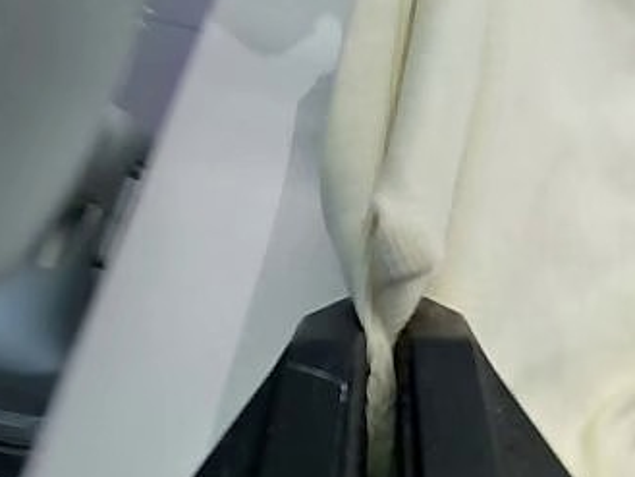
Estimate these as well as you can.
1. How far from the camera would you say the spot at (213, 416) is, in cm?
17.3cm
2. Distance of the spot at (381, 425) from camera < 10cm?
yes
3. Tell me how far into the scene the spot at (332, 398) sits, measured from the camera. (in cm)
6.6cm
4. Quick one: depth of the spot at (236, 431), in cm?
6.5cm
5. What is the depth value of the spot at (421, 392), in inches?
2.6in
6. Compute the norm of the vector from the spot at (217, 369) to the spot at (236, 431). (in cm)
11.8cm
